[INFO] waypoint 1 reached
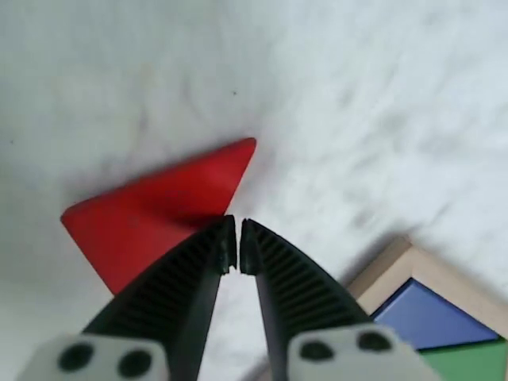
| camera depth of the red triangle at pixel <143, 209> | 13.7 centimeters. |
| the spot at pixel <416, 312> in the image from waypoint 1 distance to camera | 14.4 centimeters. |
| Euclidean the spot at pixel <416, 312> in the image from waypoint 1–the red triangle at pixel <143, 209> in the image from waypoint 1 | 11.4 centimeters. |
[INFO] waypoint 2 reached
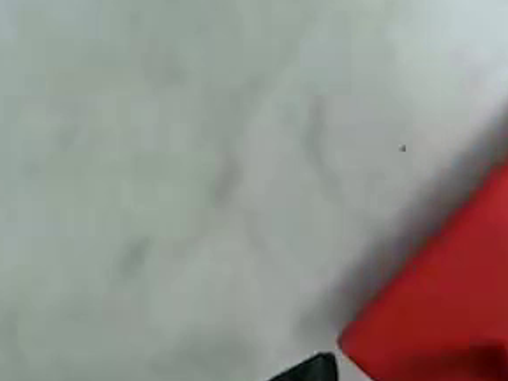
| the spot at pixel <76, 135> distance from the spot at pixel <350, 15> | 5.4 centimeters. |
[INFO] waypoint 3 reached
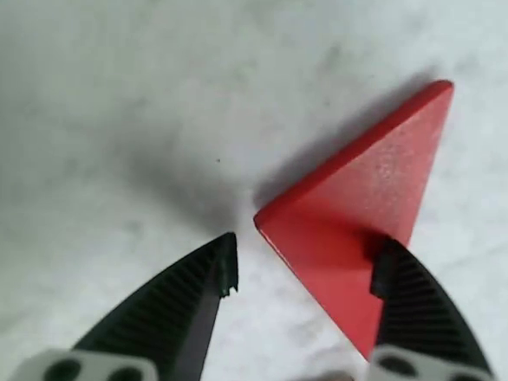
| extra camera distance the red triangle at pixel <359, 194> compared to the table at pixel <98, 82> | 2.0 centimeters. |
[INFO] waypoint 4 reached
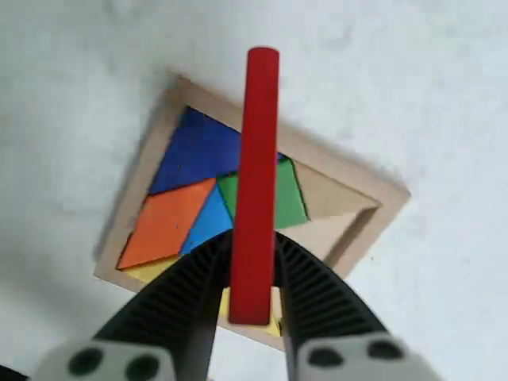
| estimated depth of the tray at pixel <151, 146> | 16.9 centimeters. |
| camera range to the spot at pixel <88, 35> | 15.0 centimeters. |
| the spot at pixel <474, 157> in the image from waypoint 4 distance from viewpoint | 16.8 centimeters. |
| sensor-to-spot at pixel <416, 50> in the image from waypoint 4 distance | 14.9 centimeters. |
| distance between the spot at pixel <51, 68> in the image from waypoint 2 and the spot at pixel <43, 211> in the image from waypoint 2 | 2.5 centimeters. |
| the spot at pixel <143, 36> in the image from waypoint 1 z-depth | 11.8 centimeters. |
